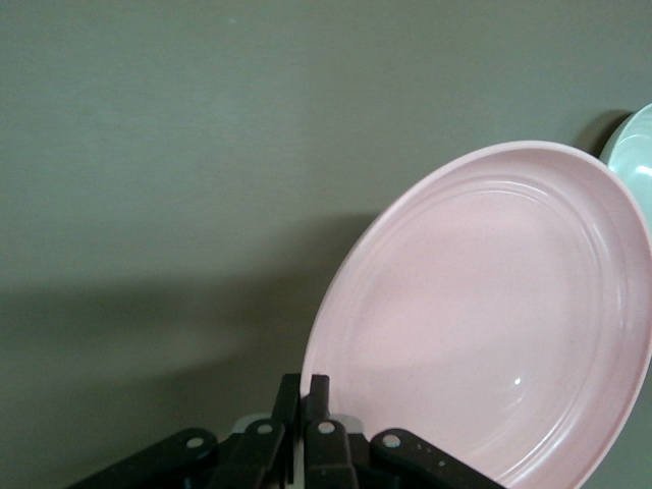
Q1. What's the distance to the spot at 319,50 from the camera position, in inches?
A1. ~10.1 inches.

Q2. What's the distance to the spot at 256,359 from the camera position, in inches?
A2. ~10.1 inches.

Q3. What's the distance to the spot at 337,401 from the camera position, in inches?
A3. ~6.5 inches.

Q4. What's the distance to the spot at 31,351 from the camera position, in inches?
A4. ~8.1 inches.

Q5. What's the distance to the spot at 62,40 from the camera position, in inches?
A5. ~7.9 inches.

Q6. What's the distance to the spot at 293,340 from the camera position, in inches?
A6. ~10.5 inches.

